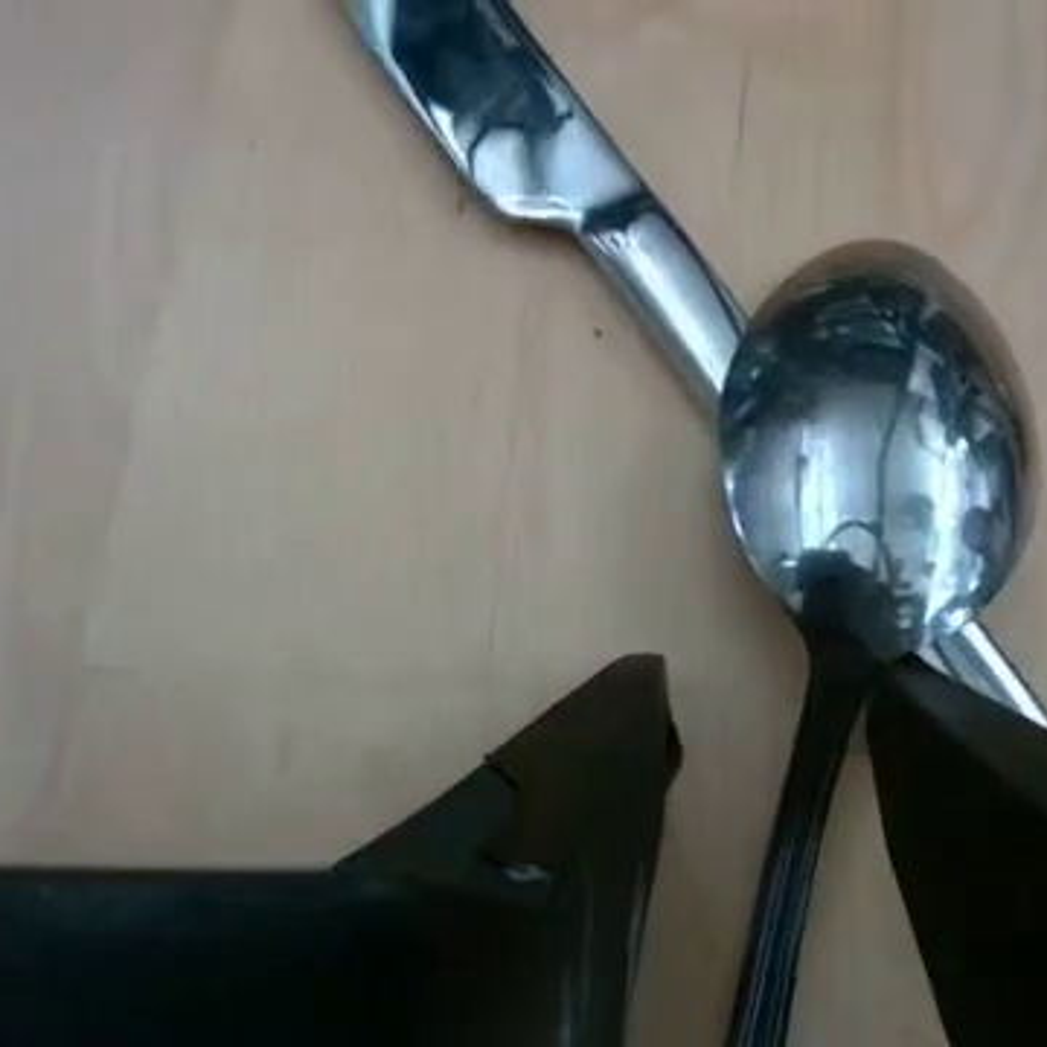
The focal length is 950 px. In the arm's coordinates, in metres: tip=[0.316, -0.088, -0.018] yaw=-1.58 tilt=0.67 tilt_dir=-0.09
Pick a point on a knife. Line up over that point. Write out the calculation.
Knife: at (556, 175)
Where the gripper would land: (735, 698)
Gap right in the picture ≈ -0.022 m
Gap up in the picture ≈ 0.059 m
Picture right, in the arm's axes = (cos(yaw), sin(yaw)) = (cos(-1.58), sin(-1.58)) = (-0.009, -1.000)
Picture up, in the arm's axes = (-sin(yaw), cos(yaw)) = (1.000, -0.009)
Move = gap right × picture right + gap up × picture up = -0.022 × (-0.009, -1.000) + 0.059 × (1.000, -0.009) = (0.059, 0.021) m
Goal = tip + move = (0.316, -0.088) + (0.059, 0.021) = (0.375, -0.067) m
Distance to move = √(0.059² + 0.021²) = 0.063 m
Lined up before moving (within 0.02 m)? 0.063 ≥ 0.02, so no
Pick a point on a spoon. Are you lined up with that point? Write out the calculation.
Spoon: at (873, 481)
Where the gripper would land: (735, 698)
Gap right in the picture ≈ 0.012 m
Gap up in the picture ≈ 0.019 m
Picture right, in the arm's axes = (cos(yaw), sin(yaw)) = (cos(-1.58), sin(-1.58)) = (-0.009, -1.000)
Picture up, in the arm's axes = (-sin(yaw), cos(yaw)) = (1.000, -0.009)
Move = gap right × picture right + gap up × picture up = 0.012 × (-0.009, -1.000) + 0.019 × (1.000, -0.009) = (0.019, -0.012) m
Goal = tip + move = (0.316, -0.088) + (0.019, -0.012) = (0.335, -0.100) m
Distance to move = √(0.019² + (-0.012)²) = 0.022 m
Lined up (within 0.02 m)? 0.022 ≥ 0.02, so no
